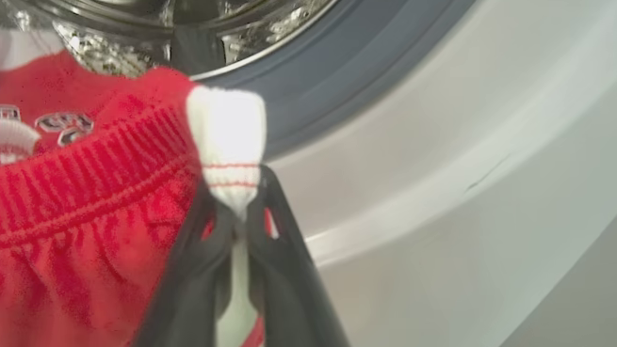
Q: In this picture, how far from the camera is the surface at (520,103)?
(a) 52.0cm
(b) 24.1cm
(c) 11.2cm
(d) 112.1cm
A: b
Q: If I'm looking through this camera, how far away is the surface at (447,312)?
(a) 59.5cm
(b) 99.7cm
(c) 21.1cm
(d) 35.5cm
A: d
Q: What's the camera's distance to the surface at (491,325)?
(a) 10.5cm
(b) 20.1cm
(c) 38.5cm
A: c
